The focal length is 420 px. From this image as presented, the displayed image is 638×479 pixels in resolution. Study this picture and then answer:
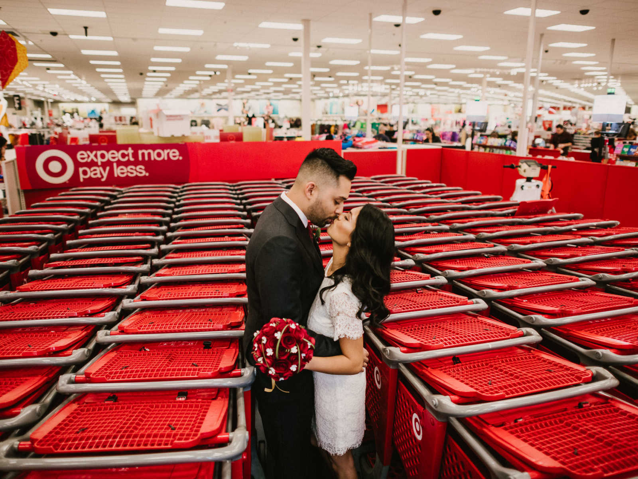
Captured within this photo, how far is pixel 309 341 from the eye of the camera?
1.54 meters

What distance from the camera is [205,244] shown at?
321 cm

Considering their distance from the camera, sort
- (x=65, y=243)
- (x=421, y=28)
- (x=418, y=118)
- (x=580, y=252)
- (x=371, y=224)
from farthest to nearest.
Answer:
(x=418, y=118) → (x=421, y=28) → (x=65, y=243) → (x=580, y=252) → (x=371, y=224)

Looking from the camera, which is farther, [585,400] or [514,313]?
[514,313]

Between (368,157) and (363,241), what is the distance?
7.62m

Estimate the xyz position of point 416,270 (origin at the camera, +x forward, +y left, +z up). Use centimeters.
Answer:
(308, -73, -23)

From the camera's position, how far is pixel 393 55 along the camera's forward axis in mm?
16109

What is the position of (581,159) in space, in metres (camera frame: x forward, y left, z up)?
(10.49, -6.63, 2.03)

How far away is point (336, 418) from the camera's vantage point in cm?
190

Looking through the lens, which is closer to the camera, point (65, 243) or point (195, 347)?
point (195, 347)

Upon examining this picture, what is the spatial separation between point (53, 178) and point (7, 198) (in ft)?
2.17

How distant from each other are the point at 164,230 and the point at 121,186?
134 inches

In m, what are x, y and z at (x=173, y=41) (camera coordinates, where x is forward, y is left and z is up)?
(13.25, 4.65, 6.30)

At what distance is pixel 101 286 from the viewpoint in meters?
2.65

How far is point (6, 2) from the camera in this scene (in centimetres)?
870

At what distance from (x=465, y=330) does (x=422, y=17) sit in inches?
406

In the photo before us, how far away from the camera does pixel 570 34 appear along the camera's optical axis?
12.0 metres

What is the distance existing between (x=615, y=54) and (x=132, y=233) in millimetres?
18078

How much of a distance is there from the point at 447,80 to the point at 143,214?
23.1 metres

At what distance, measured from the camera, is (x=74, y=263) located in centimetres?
304

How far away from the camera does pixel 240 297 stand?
7.86ft

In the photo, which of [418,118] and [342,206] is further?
[418,118]

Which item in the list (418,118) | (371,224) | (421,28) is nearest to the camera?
(371,224)
